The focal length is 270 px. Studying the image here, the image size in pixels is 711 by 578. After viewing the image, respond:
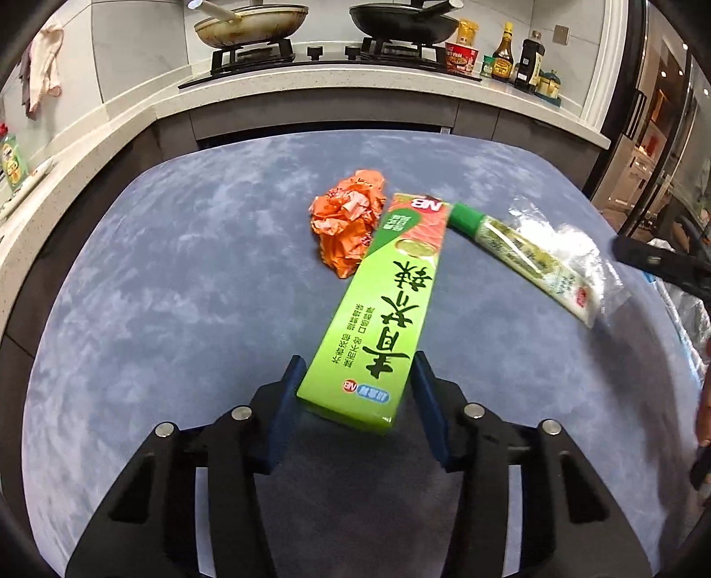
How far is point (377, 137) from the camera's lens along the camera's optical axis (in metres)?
0.32

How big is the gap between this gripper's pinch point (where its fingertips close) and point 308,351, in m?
0.03

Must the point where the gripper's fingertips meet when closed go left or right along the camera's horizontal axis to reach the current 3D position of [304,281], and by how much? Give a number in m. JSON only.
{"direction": "left", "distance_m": 0.032}

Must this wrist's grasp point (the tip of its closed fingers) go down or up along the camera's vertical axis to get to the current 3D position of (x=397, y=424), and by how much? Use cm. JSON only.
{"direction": "down", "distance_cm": 3.0}

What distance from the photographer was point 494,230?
0.585 ft

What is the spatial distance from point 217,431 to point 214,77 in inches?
27.45

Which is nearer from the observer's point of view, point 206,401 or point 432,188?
point 206,401

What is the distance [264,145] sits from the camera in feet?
0.99

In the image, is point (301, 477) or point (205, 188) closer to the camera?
point (301, 477)

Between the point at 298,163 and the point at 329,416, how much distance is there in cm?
25.3

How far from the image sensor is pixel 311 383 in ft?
0.33

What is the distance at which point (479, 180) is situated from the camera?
25.9 centimetres

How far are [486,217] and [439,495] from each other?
183 millimetres

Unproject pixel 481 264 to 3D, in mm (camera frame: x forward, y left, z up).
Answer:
(182, -89, 18)

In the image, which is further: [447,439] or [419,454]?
[419,454]

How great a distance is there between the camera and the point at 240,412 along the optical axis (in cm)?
7.5

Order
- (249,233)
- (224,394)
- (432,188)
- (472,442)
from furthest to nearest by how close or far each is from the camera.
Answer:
(432,188) > (249,233) > (224,394) > (472,442)

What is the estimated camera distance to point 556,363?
0.439ft

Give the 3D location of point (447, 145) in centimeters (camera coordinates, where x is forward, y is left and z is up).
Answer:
(31.4, -12.1, 19.0)

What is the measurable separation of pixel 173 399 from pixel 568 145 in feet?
3.30

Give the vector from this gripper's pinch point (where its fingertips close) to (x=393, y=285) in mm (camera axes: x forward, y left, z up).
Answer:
(1, -18, 37)

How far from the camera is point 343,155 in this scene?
27.7 cm

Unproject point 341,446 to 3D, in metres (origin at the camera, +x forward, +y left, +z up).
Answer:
(0.111, 0.007, -0.072)

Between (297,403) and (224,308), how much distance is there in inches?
3.34

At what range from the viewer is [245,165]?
0.27m

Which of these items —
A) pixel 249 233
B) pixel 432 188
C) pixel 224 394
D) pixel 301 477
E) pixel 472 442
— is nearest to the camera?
pixel 472 442

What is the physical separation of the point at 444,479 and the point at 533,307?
126mm
